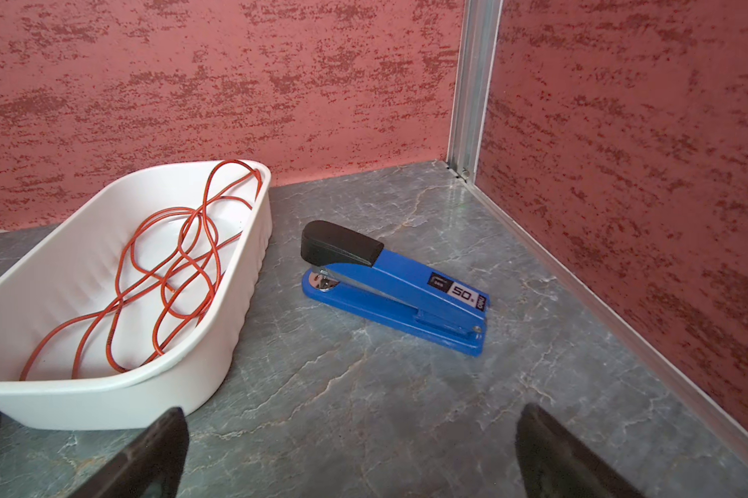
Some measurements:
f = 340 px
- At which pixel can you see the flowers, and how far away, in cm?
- I can't spot any flowers.
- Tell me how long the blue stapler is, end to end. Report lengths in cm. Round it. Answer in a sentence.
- I'd put the blue stapler at 14 centimetres.
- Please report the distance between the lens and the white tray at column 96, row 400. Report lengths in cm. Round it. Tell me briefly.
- Maybe 17 centimetres.
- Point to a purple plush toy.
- I can't spot any purple plush toy.
